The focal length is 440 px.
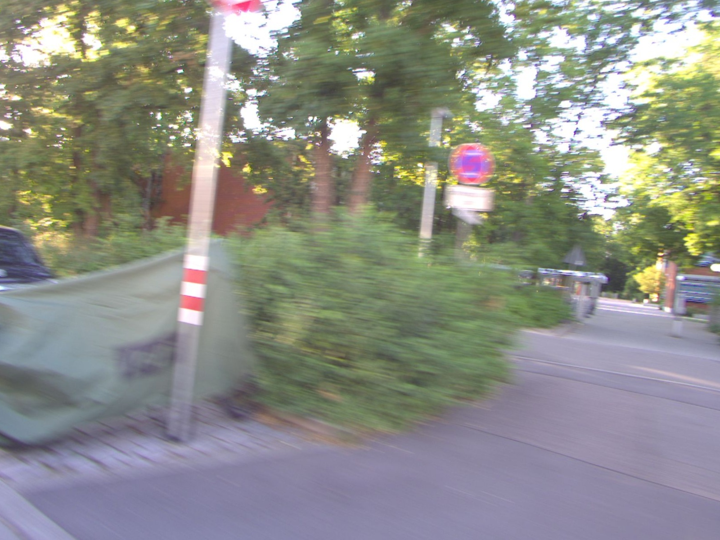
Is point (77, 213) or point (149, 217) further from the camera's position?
point (149, 217)

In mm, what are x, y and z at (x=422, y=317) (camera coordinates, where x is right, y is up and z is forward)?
(631, -467, 4566)

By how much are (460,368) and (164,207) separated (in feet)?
113

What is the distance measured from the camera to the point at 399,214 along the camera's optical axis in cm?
2158

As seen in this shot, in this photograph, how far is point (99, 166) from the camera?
868cm

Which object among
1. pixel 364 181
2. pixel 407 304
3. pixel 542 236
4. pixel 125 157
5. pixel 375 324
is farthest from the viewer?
pixel 542 236

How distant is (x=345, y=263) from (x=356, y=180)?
1.96 metres

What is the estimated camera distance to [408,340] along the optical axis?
4615mm

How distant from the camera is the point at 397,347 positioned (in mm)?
4243

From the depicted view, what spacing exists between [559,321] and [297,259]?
47.1 ft

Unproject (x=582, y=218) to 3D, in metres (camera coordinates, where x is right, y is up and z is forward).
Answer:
(8.65, 1.94, 17.87)

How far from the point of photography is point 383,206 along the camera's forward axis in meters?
19.7

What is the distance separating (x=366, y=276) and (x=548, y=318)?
11.8 metres

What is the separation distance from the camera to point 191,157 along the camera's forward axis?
12053 millimetres

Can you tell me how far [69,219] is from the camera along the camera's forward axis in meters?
11.6

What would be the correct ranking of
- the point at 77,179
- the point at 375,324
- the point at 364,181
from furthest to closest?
the point at 77,179 → the point at 364,181 → the point at 375,324

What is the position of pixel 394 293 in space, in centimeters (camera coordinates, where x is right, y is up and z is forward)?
(36, -24, 471)

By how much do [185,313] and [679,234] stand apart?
39.4 metres

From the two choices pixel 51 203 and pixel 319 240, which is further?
pixel 51 203

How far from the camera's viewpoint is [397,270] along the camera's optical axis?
4804 mm

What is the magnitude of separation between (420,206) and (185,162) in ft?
42.2

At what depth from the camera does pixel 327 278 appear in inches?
187

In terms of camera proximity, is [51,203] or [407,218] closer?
[51,203]
